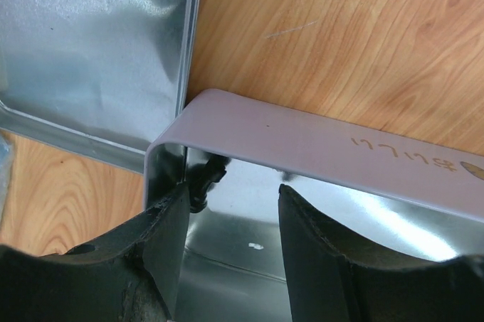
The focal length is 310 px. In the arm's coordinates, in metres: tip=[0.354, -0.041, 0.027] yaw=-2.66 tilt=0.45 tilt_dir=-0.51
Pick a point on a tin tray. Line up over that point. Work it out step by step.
Tin tray: at (70, 48)
Where the gripper would land: (241, 174)
Gap right in the picture ≈ -0.085 m
Gap up in the picture ≈ 0.060 m
Picture right, in the arm's axes = (cos(yaw), sin(yaw)) = (cos(-2.66), sin(-2.66)) = (-0.886, -0.463)
Picture up, in the arm's axes = (-sin(yaw), cos(yaw)) = (0.463, -0.886)
Move = gap right * picture right + gap up * picture up = -0.085 * (-0.886, -0.463) + 0.060 * (0.463, -0.886) = (0.103, -0.014) m
New position = tip + move = (0.354, -0.041) + (0.103, -0.014) = (0.457, -0.055) m
Distance to move = sqrt(0.103^2 + (-0.014)^2) = 0.104 m
Lined up already (within 0.02 m)? 0.104 >= 0.02, so no
